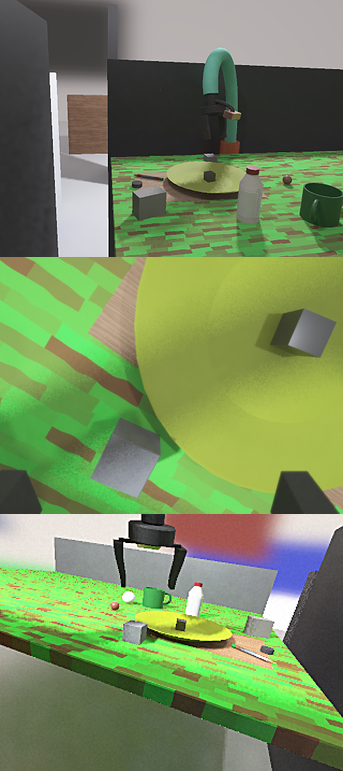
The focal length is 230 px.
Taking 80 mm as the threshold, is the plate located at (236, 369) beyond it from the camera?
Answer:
yep
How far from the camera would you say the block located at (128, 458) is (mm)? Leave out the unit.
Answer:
163
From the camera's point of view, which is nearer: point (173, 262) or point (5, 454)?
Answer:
point (173, 262)
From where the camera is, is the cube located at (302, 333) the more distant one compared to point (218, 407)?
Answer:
nope
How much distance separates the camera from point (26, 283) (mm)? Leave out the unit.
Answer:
173
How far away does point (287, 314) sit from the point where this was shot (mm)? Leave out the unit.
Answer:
178
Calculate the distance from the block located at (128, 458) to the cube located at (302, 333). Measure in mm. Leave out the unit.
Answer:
153
